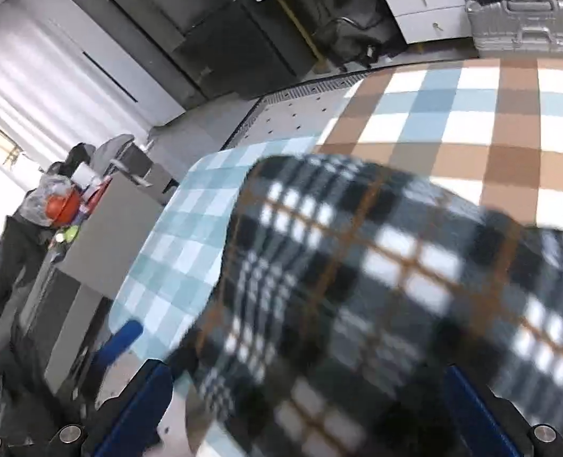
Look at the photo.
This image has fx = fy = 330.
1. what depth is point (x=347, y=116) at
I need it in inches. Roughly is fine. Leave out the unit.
20
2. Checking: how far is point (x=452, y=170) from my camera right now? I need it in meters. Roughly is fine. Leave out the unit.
0.32
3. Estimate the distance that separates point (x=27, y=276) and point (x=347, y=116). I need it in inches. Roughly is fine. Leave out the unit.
70
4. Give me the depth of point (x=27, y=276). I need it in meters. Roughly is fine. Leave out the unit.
1.38
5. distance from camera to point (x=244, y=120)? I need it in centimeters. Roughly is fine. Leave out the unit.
186
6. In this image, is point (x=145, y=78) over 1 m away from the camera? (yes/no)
Yes.
